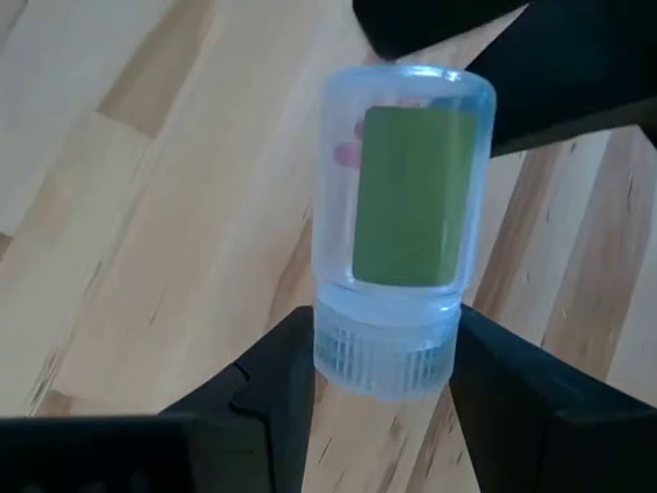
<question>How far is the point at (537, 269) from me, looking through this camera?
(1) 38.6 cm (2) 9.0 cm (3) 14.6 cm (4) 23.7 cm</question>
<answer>4</answer>
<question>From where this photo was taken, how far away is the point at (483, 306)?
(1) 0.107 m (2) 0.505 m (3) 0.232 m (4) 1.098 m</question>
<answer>3</answer>
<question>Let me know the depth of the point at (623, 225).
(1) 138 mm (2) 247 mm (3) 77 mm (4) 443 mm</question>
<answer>2</answer>
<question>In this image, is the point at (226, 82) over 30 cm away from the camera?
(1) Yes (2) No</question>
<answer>2</answer>
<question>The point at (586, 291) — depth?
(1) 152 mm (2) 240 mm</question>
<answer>2</answer>
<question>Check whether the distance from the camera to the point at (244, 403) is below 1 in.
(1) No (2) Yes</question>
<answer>1</answer>
